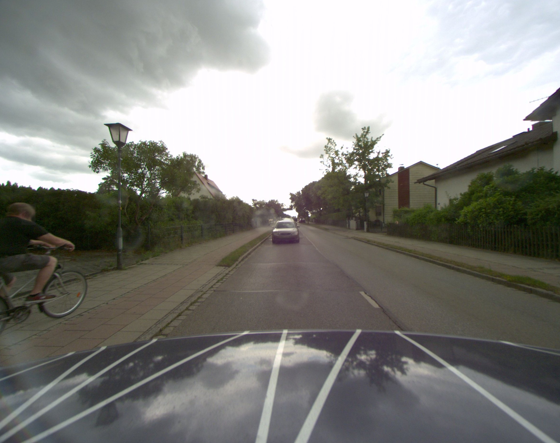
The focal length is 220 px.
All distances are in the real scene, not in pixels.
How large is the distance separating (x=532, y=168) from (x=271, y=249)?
13988 mm

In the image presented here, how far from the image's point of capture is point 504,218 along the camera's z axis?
25.9ft

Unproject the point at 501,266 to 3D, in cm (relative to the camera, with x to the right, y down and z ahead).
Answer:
(668, 135, 636)

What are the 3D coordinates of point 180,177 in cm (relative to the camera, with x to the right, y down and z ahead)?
(-390, -173, 865)

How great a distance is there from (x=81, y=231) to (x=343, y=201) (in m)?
24.2

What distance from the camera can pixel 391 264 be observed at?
24.4ft

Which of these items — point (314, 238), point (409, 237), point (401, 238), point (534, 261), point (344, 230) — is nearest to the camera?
point (534, 261)

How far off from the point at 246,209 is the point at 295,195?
1795 inches

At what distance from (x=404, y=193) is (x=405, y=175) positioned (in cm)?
246

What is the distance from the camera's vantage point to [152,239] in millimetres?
9529

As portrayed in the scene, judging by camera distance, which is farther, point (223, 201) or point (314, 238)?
point (223, 201)

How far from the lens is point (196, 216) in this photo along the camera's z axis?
15.7m

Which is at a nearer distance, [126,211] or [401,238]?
[126,211]

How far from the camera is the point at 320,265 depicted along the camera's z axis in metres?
7.56

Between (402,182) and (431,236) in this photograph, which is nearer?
(431,236)

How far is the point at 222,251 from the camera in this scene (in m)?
10.6

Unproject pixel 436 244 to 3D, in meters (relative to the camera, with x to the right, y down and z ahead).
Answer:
(8.31, 1.23, 11.30)

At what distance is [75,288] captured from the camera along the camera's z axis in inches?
140

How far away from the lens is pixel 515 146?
12.2m

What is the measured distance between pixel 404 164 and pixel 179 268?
34.3 m

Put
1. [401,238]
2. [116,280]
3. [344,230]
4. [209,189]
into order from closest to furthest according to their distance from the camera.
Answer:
[116,280], [401,238], [344,230], [209,189]

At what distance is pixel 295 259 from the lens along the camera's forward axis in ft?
29.1

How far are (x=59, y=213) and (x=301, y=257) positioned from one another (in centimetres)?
1057
